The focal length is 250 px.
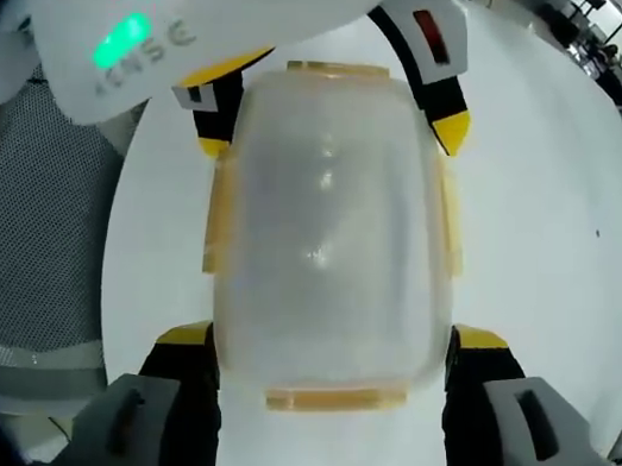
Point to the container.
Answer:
(331, 237)

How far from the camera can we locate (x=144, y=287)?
0.567 feet

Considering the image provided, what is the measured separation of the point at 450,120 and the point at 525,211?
0.174 m

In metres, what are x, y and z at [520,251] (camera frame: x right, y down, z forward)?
(0.195, 0.021, 0.176)

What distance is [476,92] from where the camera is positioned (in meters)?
0.210

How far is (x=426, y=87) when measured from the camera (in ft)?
0.274

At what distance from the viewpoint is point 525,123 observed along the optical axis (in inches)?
8.04

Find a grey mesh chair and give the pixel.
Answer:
(39, 237)

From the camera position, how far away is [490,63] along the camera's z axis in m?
0.223

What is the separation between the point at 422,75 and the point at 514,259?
0.194 meters

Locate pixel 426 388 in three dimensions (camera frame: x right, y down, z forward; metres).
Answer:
(0.088, 0.125, 0.157)

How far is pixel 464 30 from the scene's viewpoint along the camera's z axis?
5.3 centimetres

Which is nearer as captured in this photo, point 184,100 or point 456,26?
point 456,26

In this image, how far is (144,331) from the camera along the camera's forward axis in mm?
166

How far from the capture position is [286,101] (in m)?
0.159

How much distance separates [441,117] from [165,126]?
0.233 metres

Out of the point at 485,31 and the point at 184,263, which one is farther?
the point at 485,31

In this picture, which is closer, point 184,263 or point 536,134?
point 184,263

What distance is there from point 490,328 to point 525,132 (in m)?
0.230
